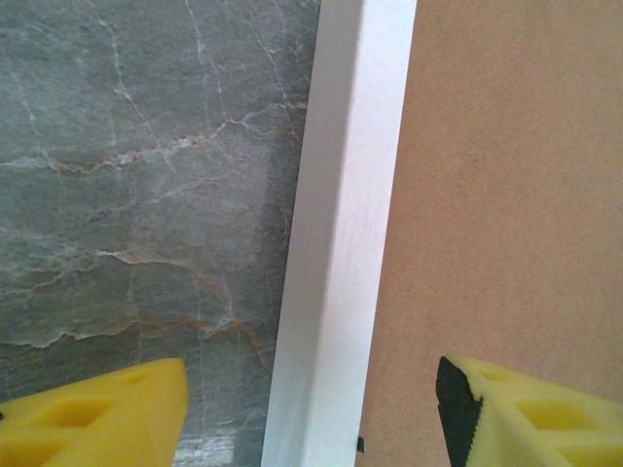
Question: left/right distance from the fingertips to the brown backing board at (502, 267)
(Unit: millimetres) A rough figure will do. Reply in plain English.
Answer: 90 millimetres to the right to line up with the brown backing board.

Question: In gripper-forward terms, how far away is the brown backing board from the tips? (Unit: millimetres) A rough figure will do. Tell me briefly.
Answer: Approx. 87 millimetres.

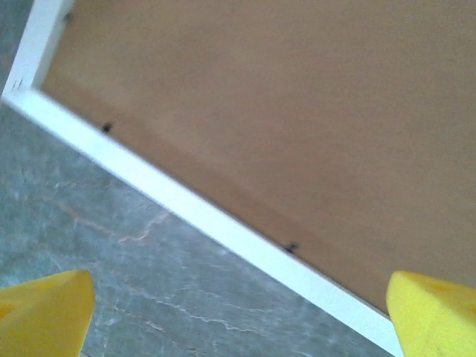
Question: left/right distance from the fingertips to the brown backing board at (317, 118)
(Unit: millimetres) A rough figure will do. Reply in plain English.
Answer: 44 millimetres to the right to line up with the brown backing board.

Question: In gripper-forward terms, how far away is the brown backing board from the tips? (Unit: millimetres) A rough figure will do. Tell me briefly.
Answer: Approx. 99 millimetres.

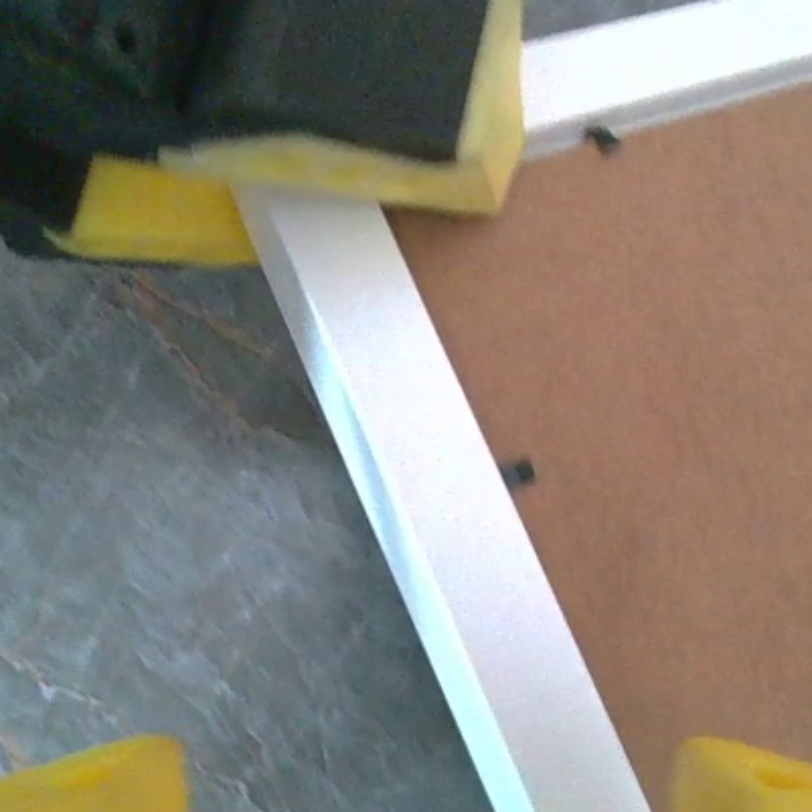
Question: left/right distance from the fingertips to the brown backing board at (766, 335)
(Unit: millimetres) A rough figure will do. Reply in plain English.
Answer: 71 millimetres to the right to line up with the brown backing board.

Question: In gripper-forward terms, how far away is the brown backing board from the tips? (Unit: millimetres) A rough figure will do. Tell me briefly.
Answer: Approx. 95 millimetres.

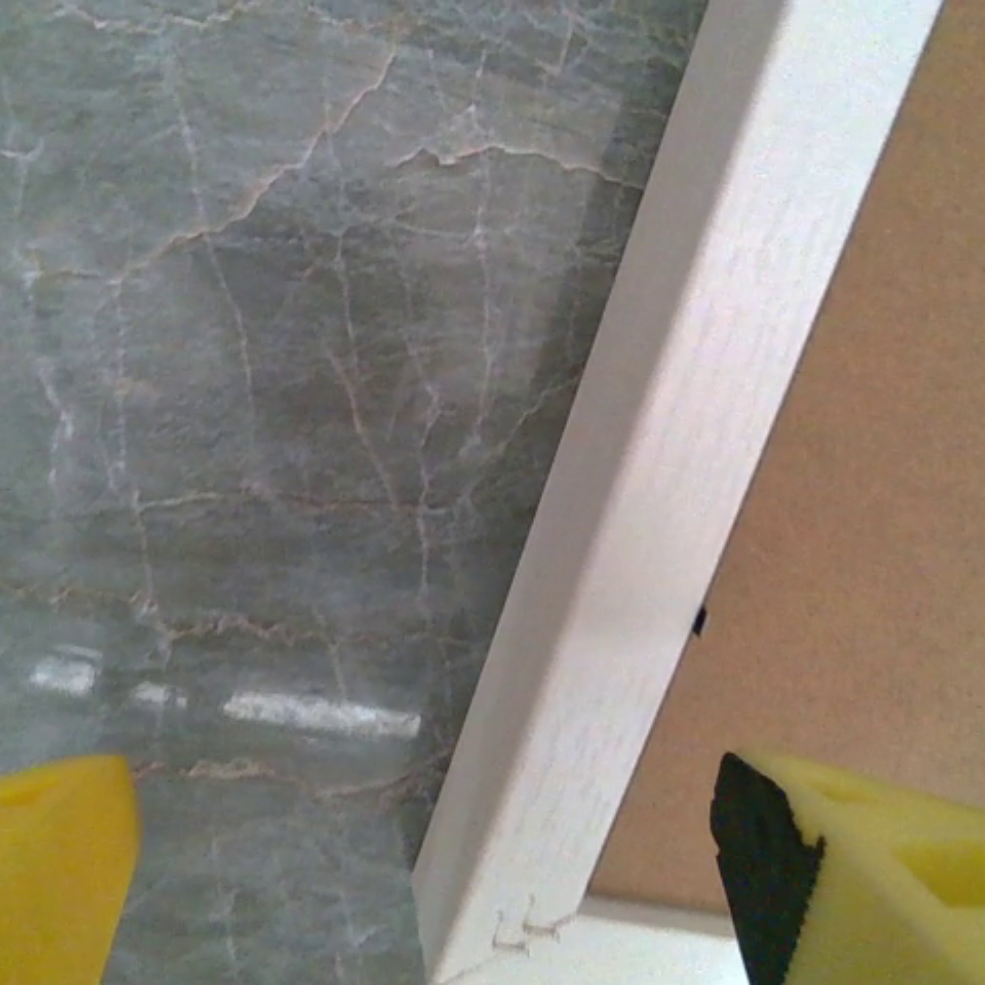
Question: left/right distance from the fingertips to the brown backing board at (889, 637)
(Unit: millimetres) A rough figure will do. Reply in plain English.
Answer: 85 millimetres to the right to line up with the brown backing board.

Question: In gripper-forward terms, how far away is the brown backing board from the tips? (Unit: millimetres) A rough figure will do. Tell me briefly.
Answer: Approx. 53 millimetres.

